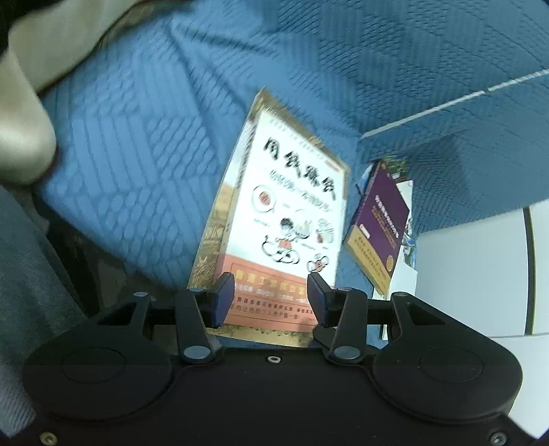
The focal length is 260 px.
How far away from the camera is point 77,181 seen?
0.149 metres

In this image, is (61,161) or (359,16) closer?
(61,161)

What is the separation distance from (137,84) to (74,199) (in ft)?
0.390

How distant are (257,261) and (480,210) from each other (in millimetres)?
603

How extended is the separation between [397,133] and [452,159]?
13.0cm

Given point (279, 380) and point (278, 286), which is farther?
point (278, 286)

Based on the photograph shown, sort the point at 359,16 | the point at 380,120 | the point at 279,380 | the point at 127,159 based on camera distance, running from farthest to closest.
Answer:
the point at 380,120 > the point at 359,16 > the point at 127,159 > the point at 279,380

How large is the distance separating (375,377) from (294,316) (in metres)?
0.224

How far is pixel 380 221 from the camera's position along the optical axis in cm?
45.0

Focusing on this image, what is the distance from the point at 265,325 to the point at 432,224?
0.581 meters

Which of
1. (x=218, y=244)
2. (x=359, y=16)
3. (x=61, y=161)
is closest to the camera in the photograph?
(x=61, y=161)

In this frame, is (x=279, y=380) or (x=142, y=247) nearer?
(x=279, y=380)

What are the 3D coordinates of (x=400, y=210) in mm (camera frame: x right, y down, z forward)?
(282, -12, 516)

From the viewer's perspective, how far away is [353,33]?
315 millimetres

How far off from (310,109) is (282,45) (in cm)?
11.8

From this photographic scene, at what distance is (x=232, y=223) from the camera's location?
23.0 cm

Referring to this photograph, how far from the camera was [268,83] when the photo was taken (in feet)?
1.014

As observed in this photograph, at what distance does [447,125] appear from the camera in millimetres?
373

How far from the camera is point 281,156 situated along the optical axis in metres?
0.284

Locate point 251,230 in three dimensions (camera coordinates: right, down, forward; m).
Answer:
(-0.020, 0.013, 0.242)

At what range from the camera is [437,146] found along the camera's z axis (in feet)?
1.351

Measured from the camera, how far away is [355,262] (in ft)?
1.335

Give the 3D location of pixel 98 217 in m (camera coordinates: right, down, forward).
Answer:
(-0.132, 0.001, 0.161)
